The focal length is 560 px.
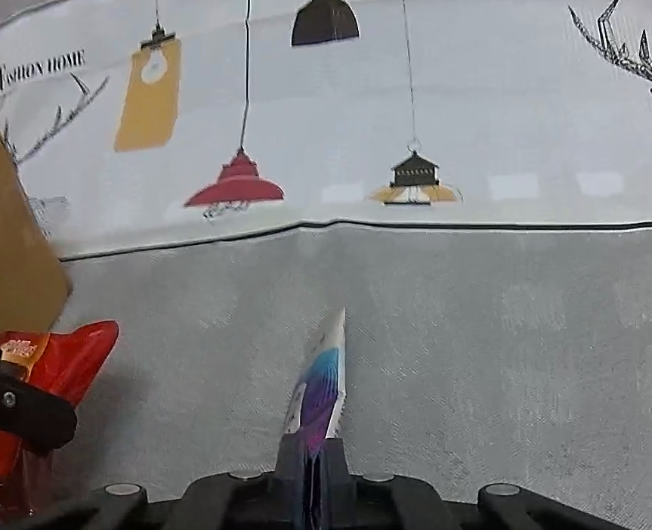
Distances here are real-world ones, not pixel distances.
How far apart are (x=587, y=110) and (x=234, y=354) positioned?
1.007 ft

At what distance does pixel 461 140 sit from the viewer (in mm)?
400

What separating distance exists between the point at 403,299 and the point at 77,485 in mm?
187

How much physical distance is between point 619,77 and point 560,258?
187 mm

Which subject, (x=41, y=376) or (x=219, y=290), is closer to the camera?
(x=41, y=376)

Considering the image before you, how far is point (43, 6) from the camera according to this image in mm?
526

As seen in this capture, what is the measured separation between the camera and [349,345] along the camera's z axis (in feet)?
0.90

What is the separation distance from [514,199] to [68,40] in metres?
0.47

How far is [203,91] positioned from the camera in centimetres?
47.3

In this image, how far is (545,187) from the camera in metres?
0.36

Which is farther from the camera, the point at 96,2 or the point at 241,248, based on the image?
the point at 96,2

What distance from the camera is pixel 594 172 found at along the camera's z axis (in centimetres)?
36.1

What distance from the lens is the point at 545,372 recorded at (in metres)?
0.24

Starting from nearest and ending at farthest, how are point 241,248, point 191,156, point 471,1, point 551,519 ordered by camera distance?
point 551,519 < point 241,248 < point 471,1 < point 191,156

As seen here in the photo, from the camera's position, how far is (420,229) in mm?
343

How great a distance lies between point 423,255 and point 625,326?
0.399 ft

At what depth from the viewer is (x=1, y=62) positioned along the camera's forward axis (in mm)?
547

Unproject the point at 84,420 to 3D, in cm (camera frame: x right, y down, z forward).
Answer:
(-12.5, 7.8, 26.5)

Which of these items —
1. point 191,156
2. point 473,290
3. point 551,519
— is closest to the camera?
point 551,519

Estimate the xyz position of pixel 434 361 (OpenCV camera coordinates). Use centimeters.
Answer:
(5.0, 4.4, 25.4)

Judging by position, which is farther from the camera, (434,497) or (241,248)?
(241,248)

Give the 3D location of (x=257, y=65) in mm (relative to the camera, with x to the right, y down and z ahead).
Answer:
(-58, -171, 460)

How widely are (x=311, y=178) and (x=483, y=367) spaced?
0.732 ft
